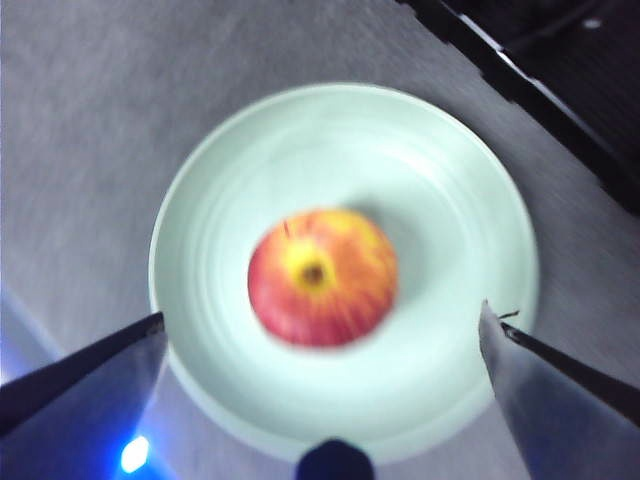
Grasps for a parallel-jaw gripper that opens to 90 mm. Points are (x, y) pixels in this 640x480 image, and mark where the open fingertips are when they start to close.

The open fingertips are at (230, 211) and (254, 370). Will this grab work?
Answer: No

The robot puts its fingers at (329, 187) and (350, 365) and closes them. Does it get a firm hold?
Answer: Yes

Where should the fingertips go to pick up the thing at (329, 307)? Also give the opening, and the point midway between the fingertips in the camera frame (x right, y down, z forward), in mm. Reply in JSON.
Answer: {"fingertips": [[287, 199], [369, 356]], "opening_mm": 86, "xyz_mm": [0, 19, 219]}

